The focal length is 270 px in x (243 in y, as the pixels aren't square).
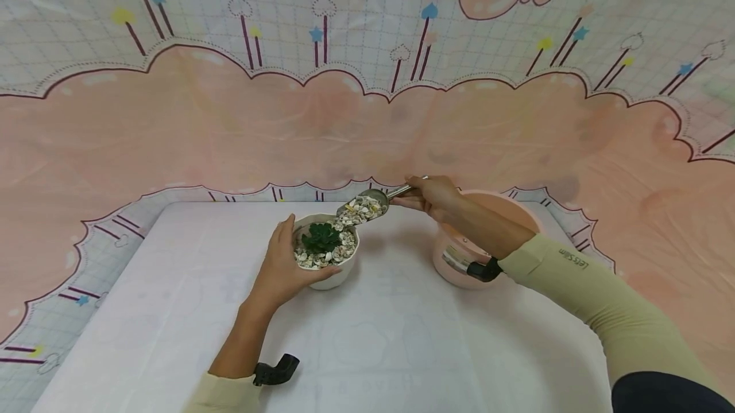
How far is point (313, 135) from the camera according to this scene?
55.5 centimetres

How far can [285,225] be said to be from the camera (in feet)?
1.532

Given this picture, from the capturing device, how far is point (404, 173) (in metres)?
0.663

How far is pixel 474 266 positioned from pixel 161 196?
690 mm

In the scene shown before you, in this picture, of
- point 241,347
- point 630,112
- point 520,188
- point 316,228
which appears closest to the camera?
point 241,347

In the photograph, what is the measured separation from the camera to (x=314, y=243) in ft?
1.536

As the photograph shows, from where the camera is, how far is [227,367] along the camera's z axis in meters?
0.350

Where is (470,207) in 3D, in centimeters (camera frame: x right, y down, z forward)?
(14.1, 0.1, 40.4)

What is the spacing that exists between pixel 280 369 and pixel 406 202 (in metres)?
0.348

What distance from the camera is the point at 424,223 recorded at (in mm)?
687

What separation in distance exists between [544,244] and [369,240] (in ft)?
1.227

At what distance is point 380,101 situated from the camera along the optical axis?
50.0 centimetres

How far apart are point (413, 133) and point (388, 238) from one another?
268mm

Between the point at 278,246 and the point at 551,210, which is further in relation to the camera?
the point at 551,210

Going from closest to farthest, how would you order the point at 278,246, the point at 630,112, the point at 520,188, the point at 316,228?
the point at 278,246
the point at 316,228
the point at 630,112
the point at 520,188

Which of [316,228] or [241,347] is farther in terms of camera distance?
[316,228]

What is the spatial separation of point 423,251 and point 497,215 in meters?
0.263

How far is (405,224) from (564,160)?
0.415 metres

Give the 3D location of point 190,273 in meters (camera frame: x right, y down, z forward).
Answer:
(-0.375, 0.150, 0.557)

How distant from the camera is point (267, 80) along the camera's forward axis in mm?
455

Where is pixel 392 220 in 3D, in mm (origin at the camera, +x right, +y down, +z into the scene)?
(43, 39, 691)

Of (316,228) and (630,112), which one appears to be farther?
(630,112)

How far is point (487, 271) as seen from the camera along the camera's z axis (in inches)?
16.45
